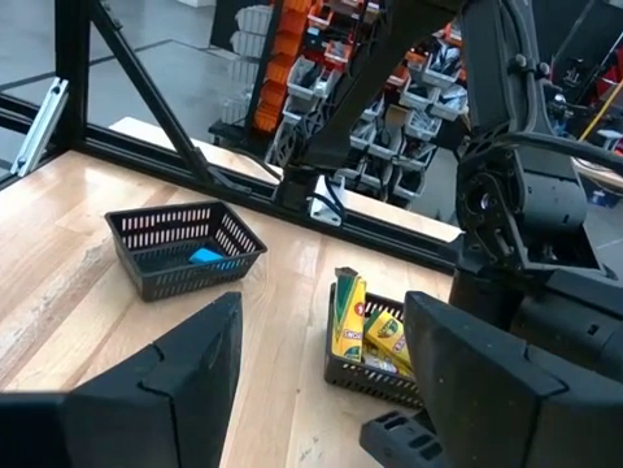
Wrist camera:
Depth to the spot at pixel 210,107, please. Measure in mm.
3105 millimeters
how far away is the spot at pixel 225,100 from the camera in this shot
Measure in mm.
3055 millimeters
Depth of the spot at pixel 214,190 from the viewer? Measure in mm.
652 millimeters
